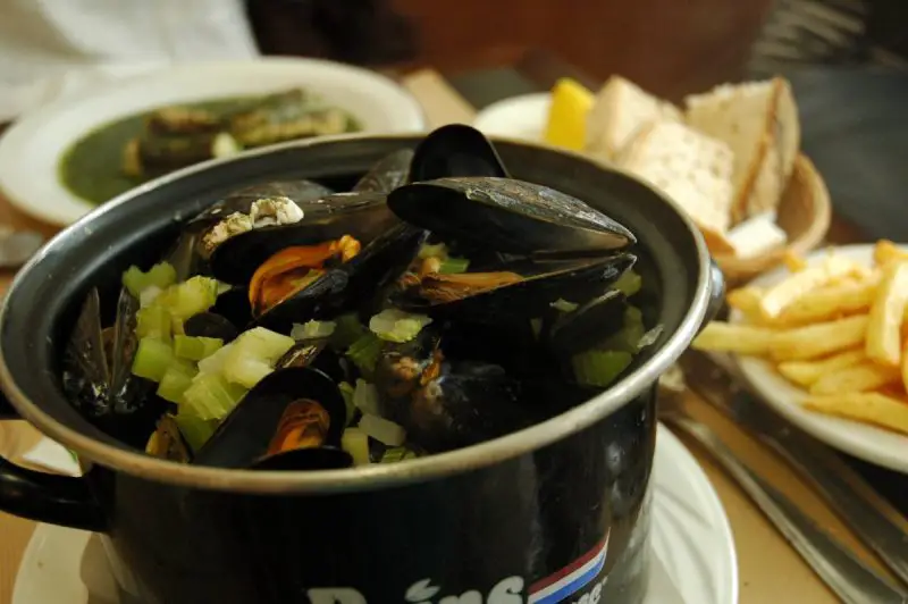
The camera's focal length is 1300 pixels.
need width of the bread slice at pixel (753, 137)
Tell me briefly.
roughly 2.4in

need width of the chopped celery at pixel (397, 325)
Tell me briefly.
roughly 0.4in

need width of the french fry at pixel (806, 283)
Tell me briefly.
roughly 0.3in

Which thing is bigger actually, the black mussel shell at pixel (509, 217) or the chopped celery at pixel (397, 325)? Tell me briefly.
It'd be the black mussel shell.

